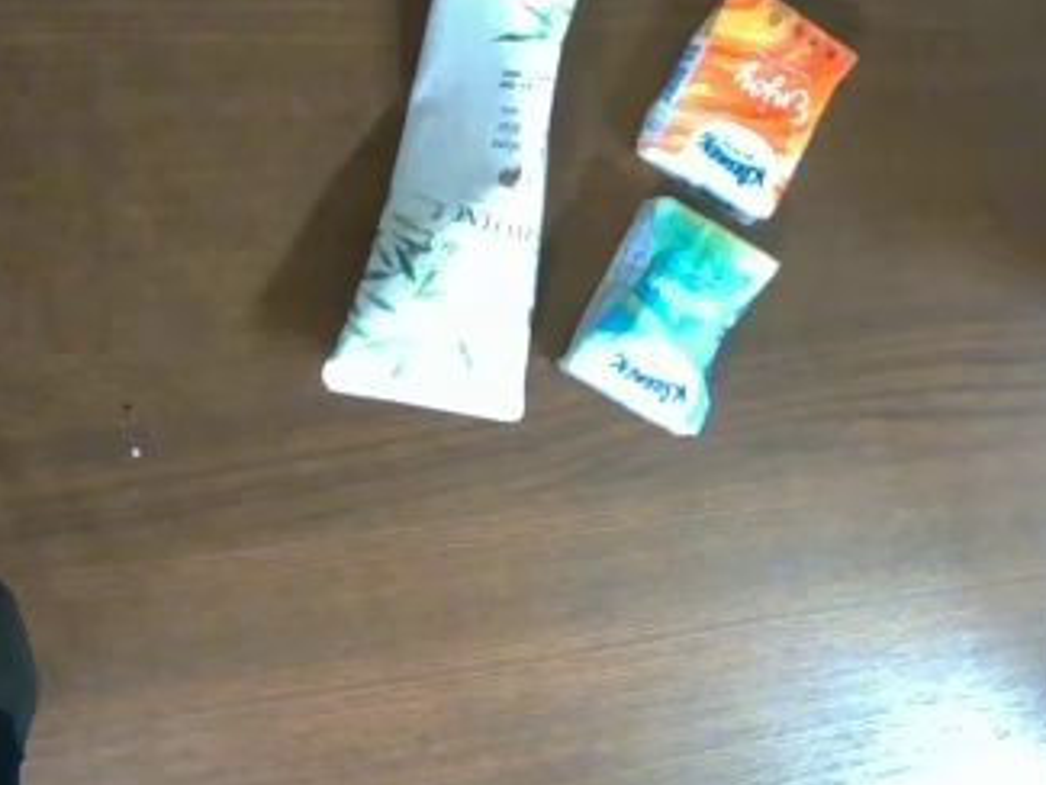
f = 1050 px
<question>What would you say the width of the green packet at pixel (690,275) is? Roughly is fine. Write numbers in words.</question>
<answer>Forty-five millimetres.</answer>
<question>how long is the green packet at pixel (690,275) actually, not in the image
Roughly is fine. Write numbers in words.</question>
<answer>Seventy millimetres.</answer>
<question>camera to the green packet at pixel (690,275) distance pls
Roughly is fine. Write numbers in words.</question>
<answer>Three hundred sixty-six millimetres.</answer>
